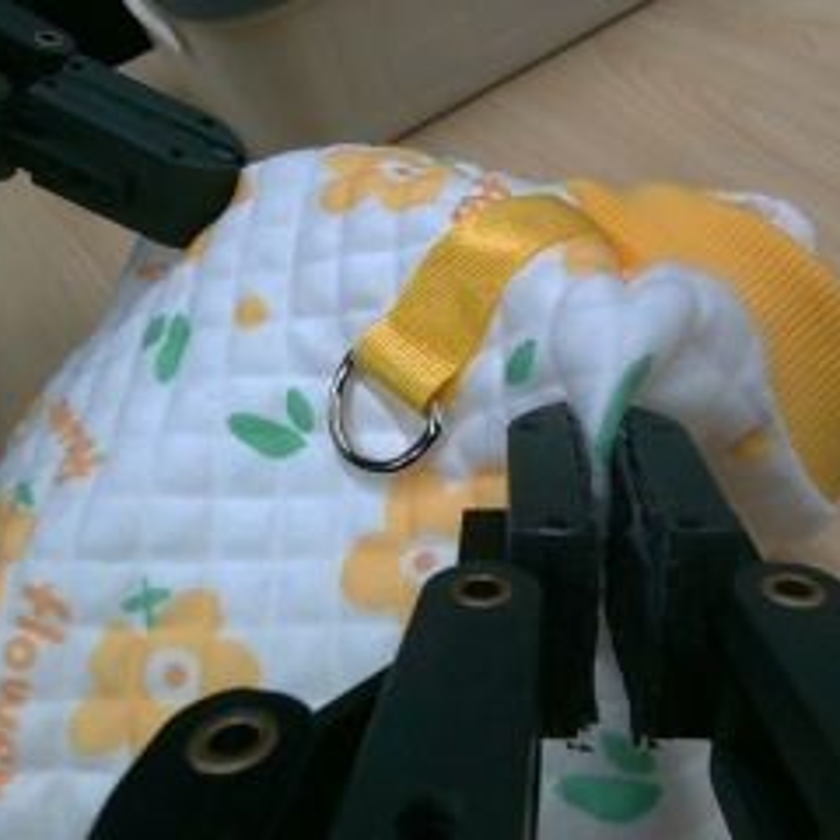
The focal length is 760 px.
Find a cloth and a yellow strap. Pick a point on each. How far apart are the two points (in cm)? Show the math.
Cloth: pixel (187, 561), depth ≈ 10.8 cm
Yellow strap: pixel (414, 351), depth ≈ 10.6 cm
Gap in the image plane ≈ 4.4 cm
Depth gap = 10.8 - 10.6 = 0.2 cm
Total distance = sqrt(gap in the image plane^2 + depth gap^2) = sqrt(4.4^2 + 0.2^2) = 4.4 cm
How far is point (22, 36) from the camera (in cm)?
16.4
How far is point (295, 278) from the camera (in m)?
0.13
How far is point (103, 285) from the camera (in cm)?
31.0
